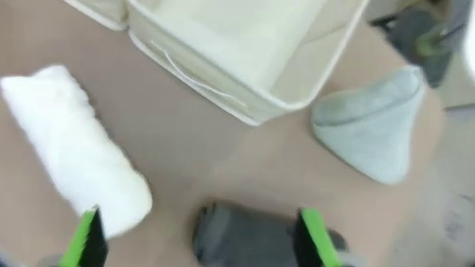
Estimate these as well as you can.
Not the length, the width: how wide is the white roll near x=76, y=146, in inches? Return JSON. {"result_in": 3.2}
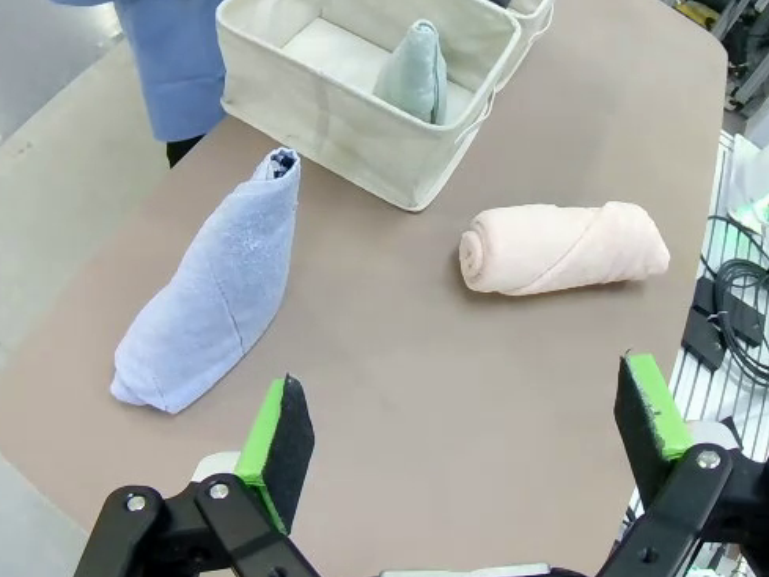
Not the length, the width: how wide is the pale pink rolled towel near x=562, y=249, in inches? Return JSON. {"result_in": 3.4}
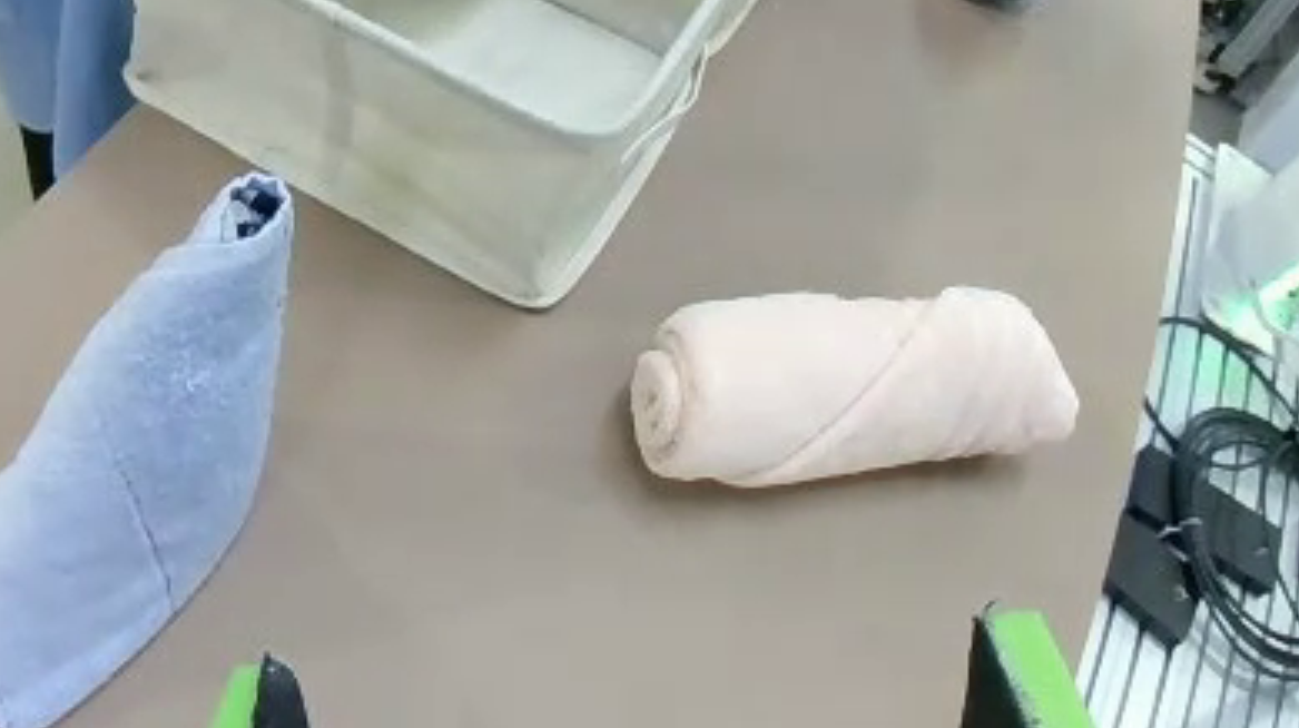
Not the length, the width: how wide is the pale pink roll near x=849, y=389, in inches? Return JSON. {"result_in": 3.4}
